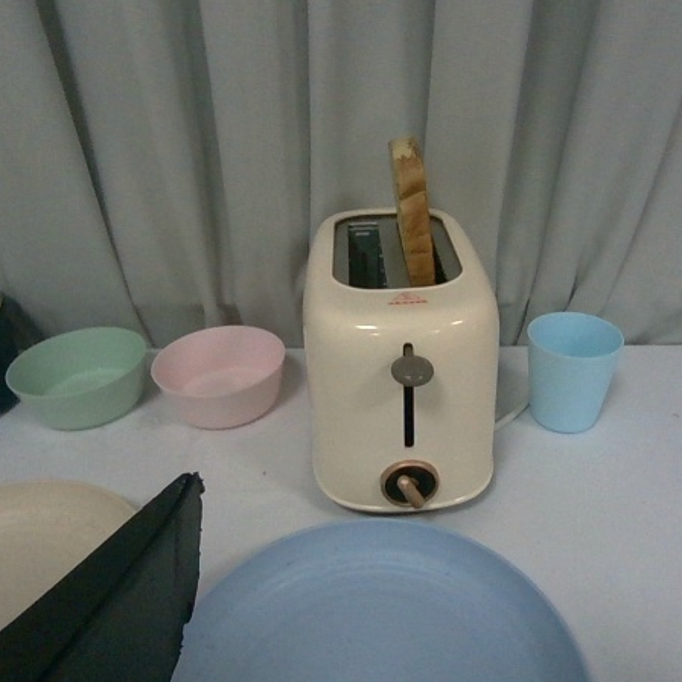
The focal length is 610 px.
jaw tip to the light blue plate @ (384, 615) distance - 0.29 metres.
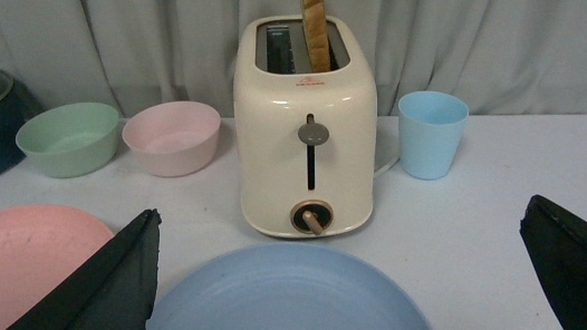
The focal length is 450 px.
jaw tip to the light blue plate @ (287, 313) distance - 0.29 metres.
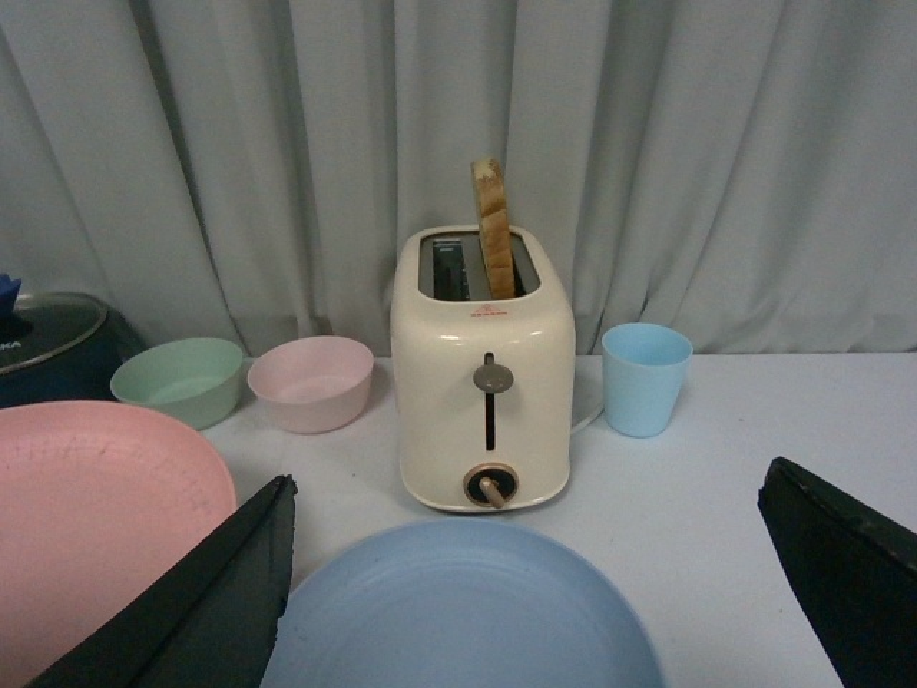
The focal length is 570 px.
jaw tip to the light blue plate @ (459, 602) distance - 0.30 metres.
